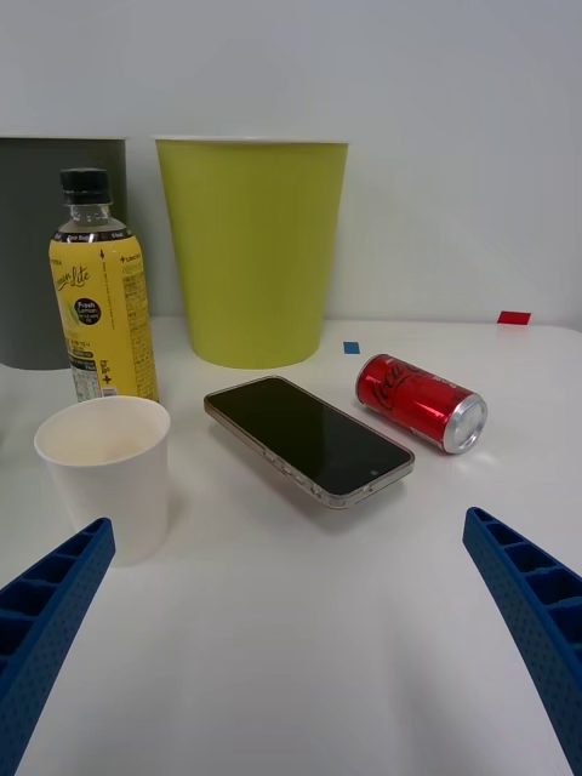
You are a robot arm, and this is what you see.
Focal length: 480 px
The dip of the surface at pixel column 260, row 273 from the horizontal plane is 86°.
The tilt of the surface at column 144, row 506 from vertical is 7°.
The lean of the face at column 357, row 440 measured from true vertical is 89°.
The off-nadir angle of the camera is 63°.
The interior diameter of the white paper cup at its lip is 6.3 cm.
